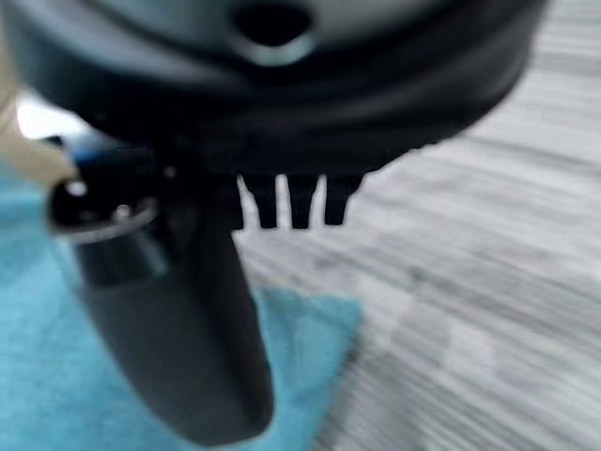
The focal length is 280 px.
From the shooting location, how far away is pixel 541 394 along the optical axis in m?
0.163

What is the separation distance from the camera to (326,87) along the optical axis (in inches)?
1.88

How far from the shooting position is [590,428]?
14.9cm

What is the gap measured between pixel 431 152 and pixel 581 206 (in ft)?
0.345

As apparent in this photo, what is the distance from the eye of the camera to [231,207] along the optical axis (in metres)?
0.097

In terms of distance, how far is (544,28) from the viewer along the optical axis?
0.775ft

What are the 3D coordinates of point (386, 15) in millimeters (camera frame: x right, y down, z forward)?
(14, -35, 45)

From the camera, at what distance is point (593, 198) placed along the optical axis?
183mm

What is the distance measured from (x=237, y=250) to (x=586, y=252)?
22.1 centimetres

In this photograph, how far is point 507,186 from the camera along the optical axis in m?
0.207

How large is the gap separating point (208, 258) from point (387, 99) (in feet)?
0.153

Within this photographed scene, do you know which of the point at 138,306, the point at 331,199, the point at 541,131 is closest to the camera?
the point at 138,306

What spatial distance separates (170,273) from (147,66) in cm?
3.5

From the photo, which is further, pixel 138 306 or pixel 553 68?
pixel 553 68

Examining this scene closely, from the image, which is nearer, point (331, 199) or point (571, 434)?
point (331, 199)

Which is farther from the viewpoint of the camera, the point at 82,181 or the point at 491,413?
the point at 491,413

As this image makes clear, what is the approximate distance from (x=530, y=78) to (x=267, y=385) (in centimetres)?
29.4

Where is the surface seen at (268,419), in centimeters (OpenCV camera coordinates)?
(-1.0, 5.9, 9.0)

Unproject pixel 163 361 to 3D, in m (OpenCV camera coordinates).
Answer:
(-0.030, 0.027, 0.062)

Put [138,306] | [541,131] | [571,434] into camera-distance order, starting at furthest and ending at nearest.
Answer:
[541,131] → [571,434] → [138,306]

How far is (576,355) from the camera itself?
162 mm

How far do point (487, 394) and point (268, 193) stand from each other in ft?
0.596

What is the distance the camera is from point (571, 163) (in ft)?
0.638
